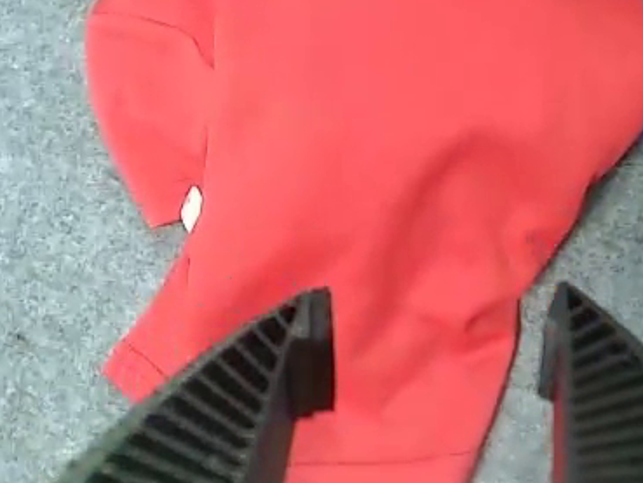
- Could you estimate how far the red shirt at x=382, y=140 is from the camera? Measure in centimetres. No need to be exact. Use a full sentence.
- Looking through the camera, the red shirt at x=382, y=140 is about 26 centimetres away.
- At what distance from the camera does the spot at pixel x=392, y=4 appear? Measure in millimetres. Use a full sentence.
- Measured from the camera, the spot at pixel x=392, y=4 is 259 millimetres away.
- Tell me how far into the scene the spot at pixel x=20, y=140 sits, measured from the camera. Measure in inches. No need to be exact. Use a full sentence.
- Along the camera's viewing axis, the spot at pixel x=20, y=140 is 14 inches out.
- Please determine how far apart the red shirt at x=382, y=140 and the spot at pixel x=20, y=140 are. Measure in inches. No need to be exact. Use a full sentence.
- As the crow flies, the red shirt at x=382, y=140 to the spot at pixel x=20, y=140 is 8 inches.
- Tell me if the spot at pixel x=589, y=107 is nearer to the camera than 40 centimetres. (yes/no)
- yes
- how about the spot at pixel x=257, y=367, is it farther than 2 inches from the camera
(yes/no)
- yes
